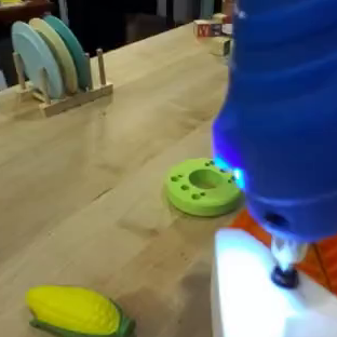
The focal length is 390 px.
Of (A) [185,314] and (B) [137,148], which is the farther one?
(B) [137,148]

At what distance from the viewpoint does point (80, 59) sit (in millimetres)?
599

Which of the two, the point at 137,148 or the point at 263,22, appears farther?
the point at 137,148

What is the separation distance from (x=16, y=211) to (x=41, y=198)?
1.16 inches

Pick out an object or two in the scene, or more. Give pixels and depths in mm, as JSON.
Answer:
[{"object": "yellow vegetable", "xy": [78, 311], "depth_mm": 299}, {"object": "screwdriver", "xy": [331, 99], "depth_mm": 99}]

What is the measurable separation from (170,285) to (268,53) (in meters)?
0.282

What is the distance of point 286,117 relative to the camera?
10.5 cm

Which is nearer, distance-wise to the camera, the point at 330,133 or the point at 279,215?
the point at 330,133

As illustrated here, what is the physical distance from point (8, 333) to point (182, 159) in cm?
28.2

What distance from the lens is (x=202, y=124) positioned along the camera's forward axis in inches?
23.25

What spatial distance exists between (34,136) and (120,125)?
0.384 feet

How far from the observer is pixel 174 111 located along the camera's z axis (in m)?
0.625

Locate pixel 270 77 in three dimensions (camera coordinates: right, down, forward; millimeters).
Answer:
(28, -25, 106)

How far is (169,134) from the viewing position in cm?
56.5

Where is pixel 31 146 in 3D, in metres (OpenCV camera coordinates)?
(-0.179, -0.029, 0.536)

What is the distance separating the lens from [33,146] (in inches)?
21.11

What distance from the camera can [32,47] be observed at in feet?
1.879

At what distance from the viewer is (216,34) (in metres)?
0.947
